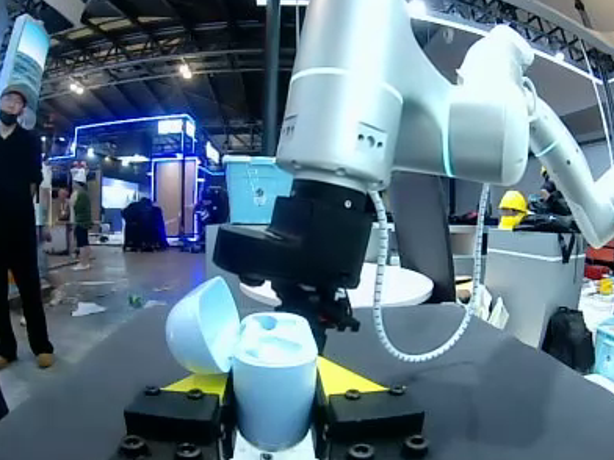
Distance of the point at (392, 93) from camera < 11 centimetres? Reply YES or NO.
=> NO
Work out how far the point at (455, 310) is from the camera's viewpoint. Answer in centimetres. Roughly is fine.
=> Somewhere near 64 centimetres.
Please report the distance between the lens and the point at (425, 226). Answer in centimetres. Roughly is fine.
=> The depth is 110 centimetres.
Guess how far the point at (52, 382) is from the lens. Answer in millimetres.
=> Its depth is about 266 millimetres.
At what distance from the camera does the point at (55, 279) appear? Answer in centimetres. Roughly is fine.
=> Roughly 315 centimetres from the viewpoint.
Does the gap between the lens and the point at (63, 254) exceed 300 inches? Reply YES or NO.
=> NO
